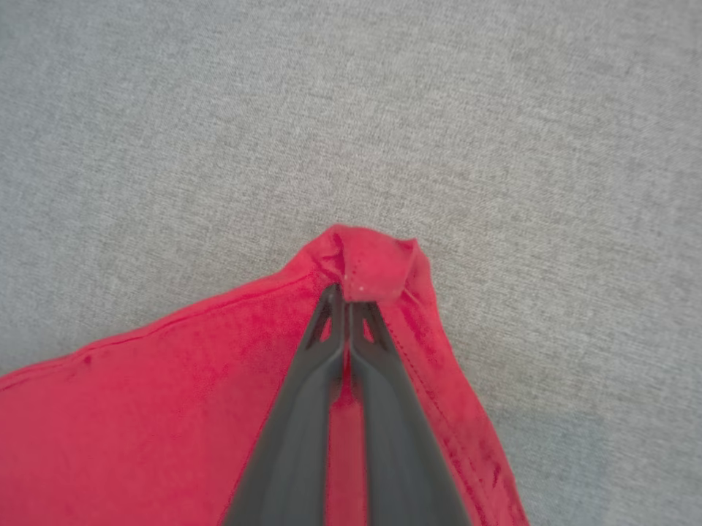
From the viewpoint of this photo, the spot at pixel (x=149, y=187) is 6 in away.
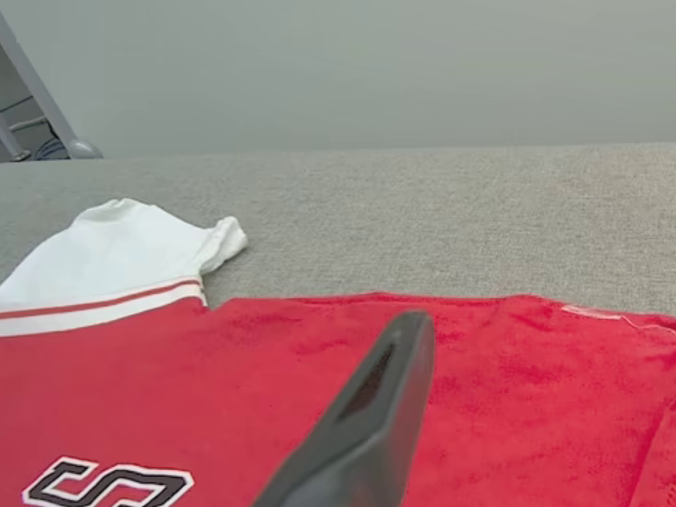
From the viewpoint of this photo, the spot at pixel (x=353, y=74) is 29 in away.
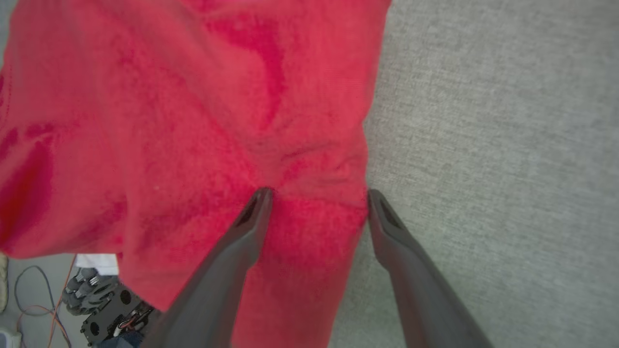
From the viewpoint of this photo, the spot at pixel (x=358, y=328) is 5 in away.
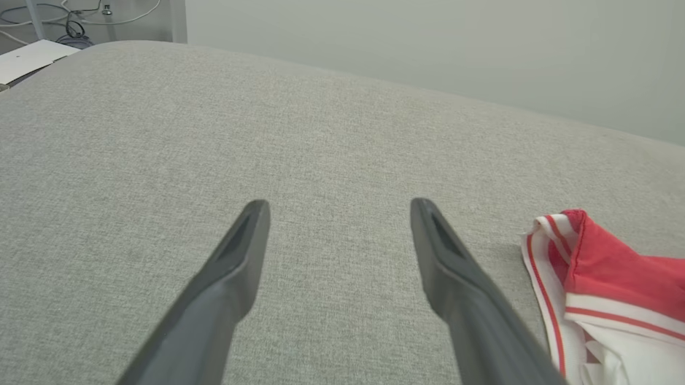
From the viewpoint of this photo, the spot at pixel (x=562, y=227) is 9 in away.
